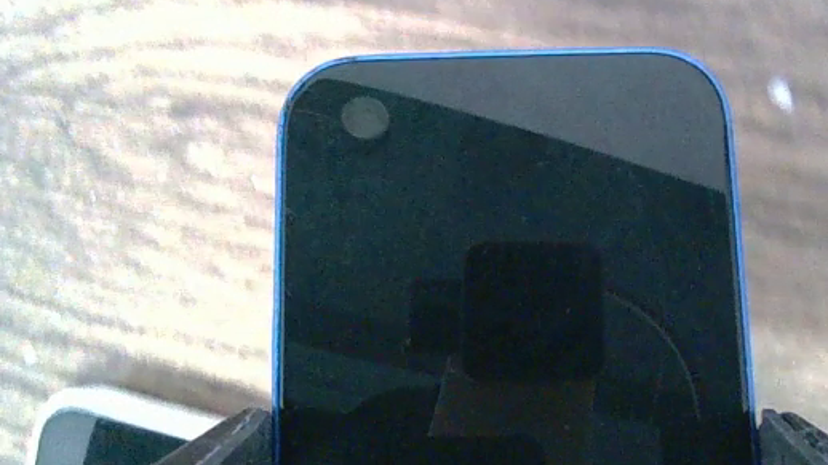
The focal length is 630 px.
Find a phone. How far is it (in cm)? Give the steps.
Position in the image: (513, 400)
Edges: (276, 329), (747, 328)
Size in the image = sqrt((747 - 276)^2 + (329 - 328)^2) = 471 px
Actual size: about 7.0 cm
Distance = focal length * actual size / size in the image = 630 * 7.0 / 471 = 9.4 cm
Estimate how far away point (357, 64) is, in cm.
9.7
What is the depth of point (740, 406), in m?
0.089
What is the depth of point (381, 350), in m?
0.092
